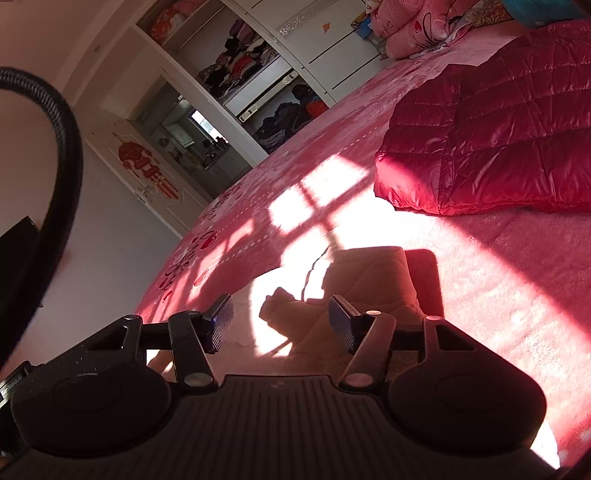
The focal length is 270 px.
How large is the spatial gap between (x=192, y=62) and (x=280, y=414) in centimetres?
276.1

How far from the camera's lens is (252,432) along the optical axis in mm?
42

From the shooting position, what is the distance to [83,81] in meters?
1.72

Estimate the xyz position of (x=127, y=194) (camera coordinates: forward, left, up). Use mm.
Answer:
(2174, 1438, 434)

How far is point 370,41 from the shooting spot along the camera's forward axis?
1.67 meters

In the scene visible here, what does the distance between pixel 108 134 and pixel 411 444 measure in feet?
10.26

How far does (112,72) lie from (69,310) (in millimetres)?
2243

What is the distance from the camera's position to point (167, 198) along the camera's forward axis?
2570 millimetres

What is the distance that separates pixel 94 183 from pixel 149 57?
138.7 centimetres

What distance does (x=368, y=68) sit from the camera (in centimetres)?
180.7

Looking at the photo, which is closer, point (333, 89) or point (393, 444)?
point (393, 444)

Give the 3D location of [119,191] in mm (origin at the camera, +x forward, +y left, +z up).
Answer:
(2102, 1485, 447)

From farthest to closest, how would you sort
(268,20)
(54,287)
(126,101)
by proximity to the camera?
1. (126,101)
2. (268,20)
3. (54,287)

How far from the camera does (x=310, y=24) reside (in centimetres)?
164.9

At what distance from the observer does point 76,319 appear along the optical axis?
1.25m

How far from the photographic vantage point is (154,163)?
105.30 inches

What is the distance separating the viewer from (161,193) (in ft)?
8.32

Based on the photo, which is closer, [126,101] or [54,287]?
[54,287]

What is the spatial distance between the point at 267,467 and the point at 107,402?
0.119ft

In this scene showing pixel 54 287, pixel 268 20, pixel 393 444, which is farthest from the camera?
pixel 268 20

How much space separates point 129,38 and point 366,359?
2866 mm

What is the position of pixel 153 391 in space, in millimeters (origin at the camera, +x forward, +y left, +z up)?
(49, 29, -33)
